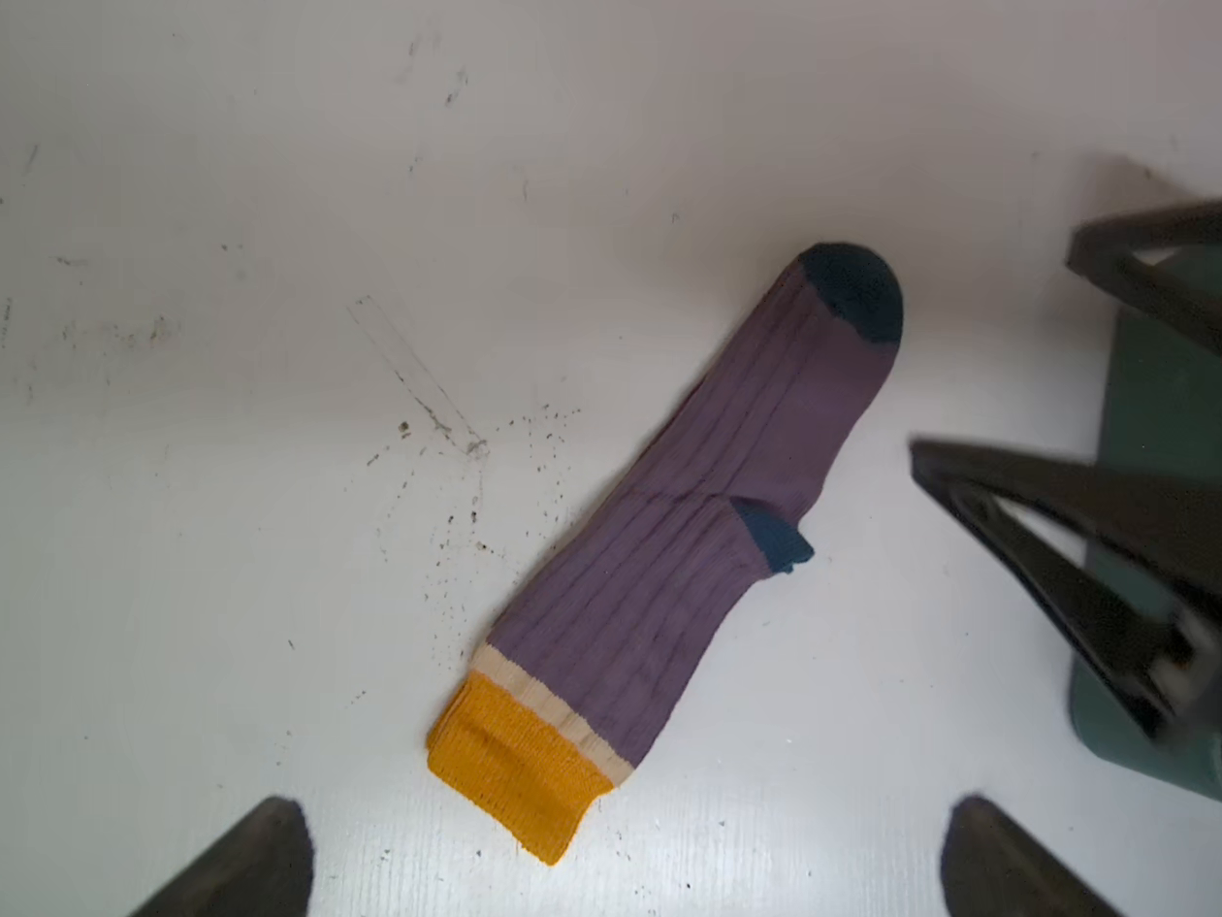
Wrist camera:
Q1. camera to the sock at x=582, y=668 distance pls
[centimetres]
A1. That's 30.4 centimetres.

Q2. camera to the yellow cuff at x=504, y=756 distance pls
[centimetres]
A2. That's 28.5 centimetres.

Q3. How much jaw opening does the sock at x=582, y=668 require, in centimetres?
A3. Looks like 8.2 centimetres.

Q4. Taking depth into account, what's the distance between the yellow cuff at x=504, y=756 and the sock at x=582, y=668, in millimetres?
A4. Looks like 49 millimetres.

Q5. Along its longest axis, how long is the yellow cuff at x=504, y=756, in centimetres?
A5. It's about 7.6 centimetres long.

